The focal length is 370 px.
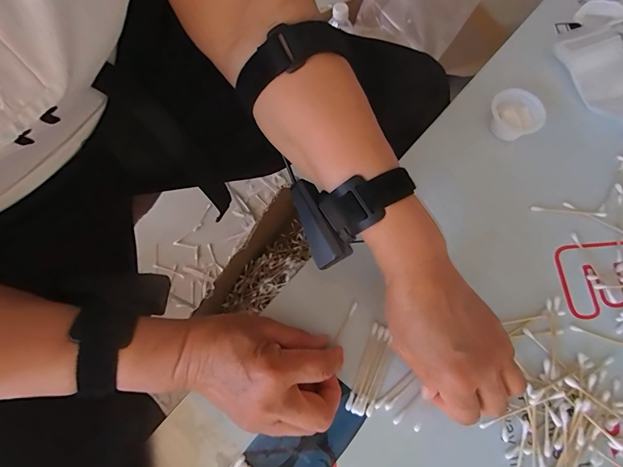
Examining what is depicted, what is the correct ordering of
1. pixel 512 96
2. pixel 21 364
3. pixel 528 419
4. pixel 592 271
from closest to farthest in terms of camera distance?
pixel 21 364
pixel 528 419
pixel 592 271
pixel 512 96

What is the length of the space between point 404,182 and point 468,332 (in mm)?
114

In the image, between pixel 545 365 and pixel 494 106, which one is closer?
pixel 545 365

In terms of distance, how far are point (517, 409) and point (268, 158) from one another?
1.148 ft

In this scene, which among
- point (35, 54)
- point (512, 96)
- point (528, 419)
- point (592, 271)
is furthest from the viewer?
point (512, 96)

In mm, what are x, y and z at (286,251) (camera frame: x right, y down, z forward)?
(-50, 37, 781)

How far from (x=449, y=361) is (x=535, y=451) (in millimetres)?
132

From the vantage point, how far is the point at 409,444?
0.288m

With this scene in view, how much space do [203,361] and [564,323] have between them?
30.3cm

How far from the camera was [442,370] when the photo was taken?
0.239 metres

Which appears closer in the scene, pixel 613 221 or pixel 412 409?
pixel 412 409

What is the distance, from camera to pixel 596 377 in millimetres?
291

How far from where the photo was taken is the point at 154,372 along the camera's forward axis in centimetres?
26.3

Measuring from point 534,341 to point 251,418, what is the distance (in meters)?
0.244

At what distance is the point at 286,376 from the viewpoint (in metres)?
0.251

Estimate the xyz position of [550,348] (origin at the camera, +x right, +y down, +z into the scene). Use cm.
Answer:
(20.9, 10.1, 30.6)

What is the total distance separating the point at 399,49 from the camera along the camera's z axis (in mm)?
389

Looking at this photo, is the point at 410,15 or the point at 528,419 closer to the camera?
the point at 528,419

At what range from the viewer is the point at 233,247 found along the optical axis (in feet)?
2.696

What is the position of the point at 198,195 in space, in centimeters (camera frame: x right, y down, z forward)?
(-25.1, -8.6, 85.7)

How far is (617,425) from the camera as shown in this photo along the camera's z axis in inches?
11.23

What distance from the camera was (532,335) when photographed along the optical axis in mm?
310

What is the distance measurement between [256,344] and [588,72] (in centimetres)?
44.7
